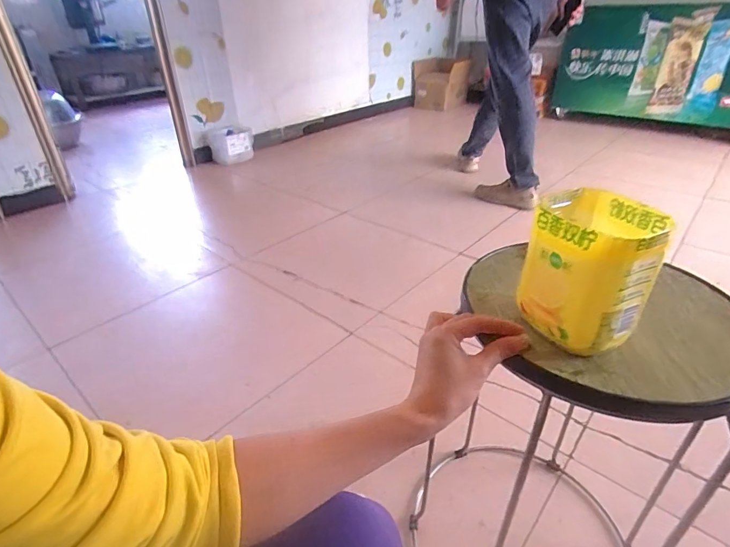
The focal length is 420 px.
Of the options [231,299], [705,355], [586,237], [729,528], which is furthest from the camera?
[231,299]

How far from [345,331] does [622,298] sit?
96.9 cm

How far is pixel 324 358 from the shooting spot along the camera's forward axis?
1174 mm

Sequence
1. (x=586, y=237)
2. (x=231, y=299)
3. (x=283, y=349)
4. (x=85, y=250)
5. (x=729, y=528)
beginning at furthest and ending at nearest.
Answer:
(x=85, y=250)
(x=231, y=299)
(x=283, y=349)
(x=729, y=528)
(x=586, y=237)

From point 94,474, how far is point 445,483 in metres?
0.758

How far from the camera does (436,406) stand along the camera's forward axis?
36.8 cm

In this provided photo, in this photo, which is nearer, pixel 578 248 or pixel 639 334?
pixel 578 248

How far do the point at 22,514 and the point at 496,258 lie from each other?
20.46 inches

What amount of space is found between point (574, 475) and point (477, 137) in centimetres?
209.6

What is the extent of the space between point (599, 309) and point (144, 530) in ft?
1.227

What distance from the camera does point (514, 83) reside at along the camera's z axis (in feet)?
6.527

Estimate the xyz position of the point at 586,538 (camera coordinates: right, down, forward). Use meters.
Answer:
(0.395, 0.474, 0.764)

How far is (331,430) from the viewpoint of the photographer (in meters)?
0.368

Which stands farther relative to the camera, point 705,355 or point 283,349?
point 283,349

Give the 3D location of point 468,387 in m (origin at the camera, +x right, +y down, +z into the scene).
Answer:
(0.091, 0.101, 0.375)

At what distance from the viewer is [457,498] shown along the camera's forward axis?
82.4 centimetres

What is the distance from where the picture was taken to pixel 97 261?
1.835 metres

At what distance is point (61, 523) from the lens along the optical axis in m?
0.223

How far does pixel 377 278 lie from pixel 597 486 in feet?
3.444

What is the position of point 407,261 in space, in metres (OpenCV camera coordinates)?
(0.172, -0.047, 1.736)

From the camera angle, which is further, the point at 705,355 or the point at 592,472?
the point at 592,472

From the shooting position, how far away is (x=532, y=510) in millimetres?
805

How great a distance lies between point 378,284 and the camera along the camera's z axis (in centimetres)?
170.9
